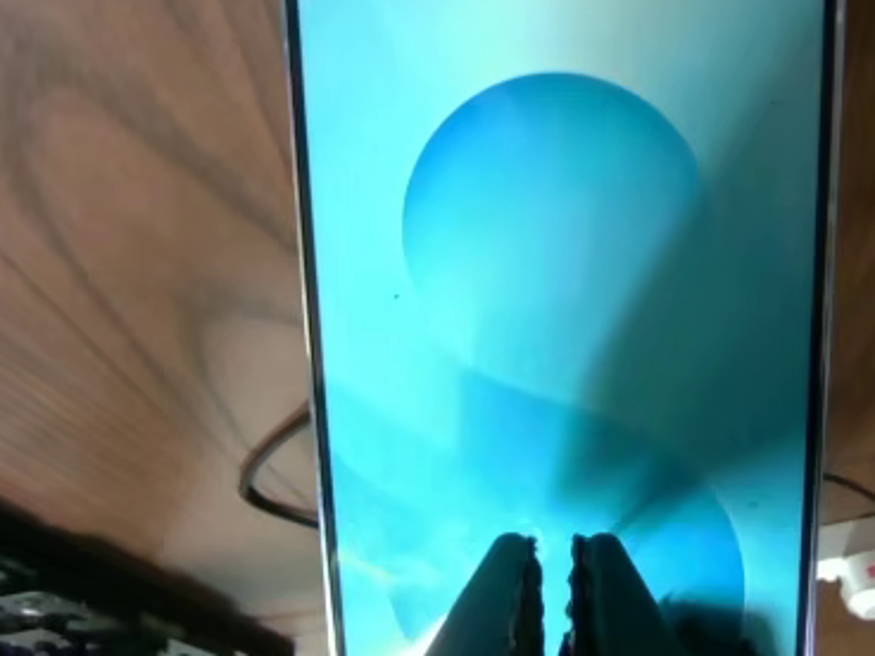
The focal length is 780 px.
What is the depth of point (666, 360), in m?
0.099
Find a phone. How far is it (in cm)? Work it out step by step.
Pixel: (562, 32)
Endpoints: (305, 303), (828, 303)
Apparent size = 828 - 305 = 523 px
Physical size: about 6.9 cm
Distance from the camera = focal length * physical size / apparent size = 780 * 6.9 / 523 = 10.3 cm
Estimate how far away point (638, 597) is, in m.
0.075
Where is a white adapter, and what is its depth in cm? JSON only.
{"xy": [873, 554], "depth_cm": 52.2}
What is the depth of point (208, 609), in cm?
52.7
